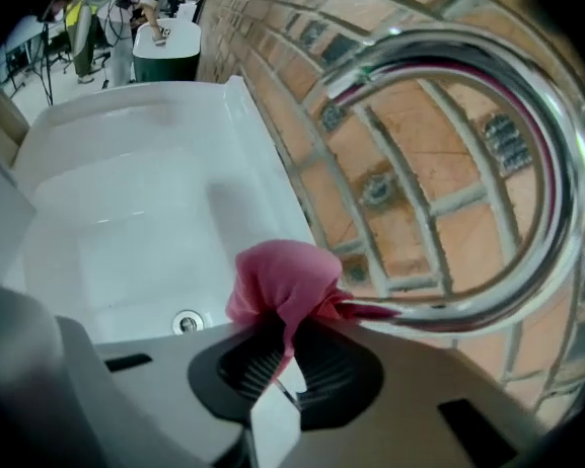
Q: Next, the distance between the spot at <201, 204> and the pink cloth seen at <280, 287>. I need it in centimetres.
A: 19
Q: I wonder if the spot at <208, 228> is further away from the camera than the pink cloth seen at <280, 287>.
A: yep
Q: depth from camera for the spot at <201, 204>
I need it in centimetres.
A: 21
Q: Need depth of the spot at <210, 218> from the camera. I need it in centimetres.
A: 21
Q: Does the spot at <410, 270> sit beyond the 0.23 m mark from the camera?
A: nope
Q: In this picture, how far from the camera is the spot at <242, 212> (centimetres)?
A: 22
